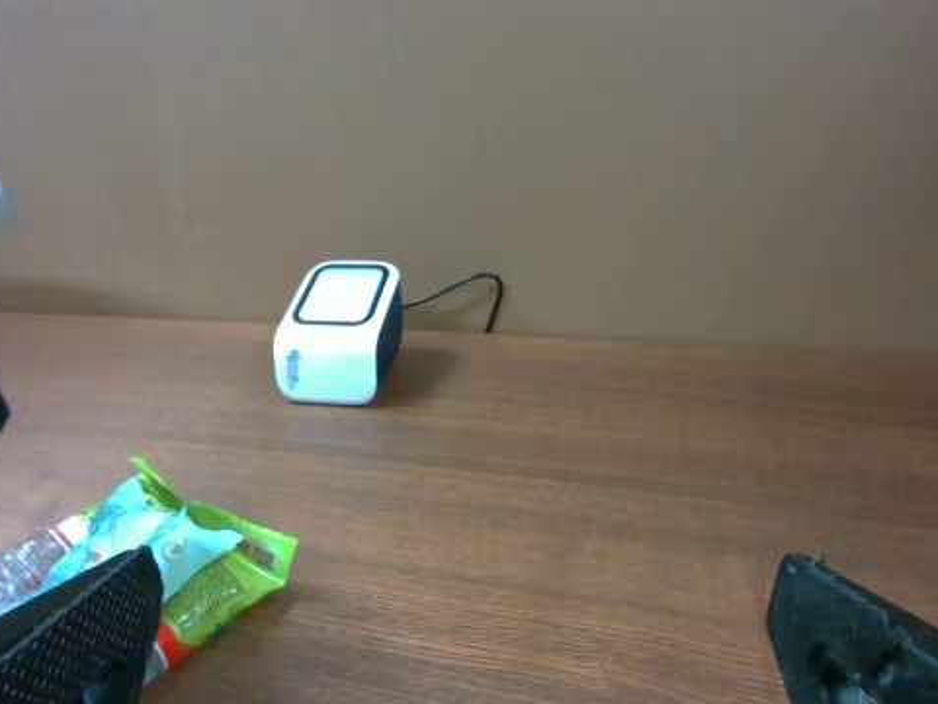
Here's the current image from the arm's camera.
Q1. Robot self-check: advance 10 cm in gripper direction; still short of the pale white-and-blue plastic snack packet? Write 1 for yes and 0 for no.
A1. 1

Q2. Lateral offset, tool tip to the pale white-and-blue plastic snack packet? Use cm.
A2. 16.1 left

